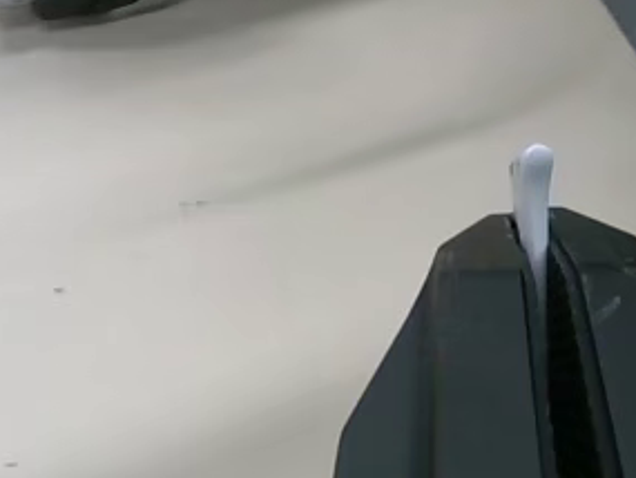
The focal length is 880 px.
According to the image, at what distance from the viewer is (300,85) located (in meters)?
0.282

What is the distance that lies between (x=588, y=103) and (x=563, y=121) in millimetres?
11

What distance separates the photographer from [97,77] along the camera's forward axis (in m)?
0.300

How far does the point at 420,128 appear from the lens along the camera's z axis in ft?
0.867

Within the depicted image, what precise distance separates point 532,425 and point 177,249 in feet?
0.650

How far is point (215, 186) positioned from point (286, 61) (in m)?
0.053

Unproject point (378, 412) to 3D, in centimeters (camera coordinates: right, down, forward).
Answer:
(0.5, 1.3, 7.0)

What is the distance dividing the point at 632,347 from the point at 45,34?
288mm

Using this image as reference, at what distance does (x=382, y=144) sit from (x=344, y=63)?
0.124 ft

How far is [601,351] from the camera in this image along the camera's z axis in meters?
0.068

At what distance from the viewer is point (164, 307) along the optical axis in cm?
24.3

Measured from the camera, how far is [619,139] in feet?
0.818

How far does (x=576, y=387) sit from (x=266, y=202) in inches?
7.57

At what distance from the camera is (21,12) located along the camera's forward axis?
1.078ft

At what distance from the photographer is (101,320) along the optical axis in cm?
24.4

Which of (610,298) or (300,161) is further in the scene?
(300,161)

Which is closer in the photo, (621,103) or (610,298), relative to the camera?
(610,298)

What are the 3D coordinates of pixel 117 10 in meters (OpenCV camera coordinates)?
(-0.069, -0.080, 0.311)

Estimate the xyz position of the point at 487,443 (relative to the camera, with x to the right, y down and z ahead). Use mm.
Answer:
(12, 14, 62)

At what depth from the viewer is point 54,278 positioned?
0.255m
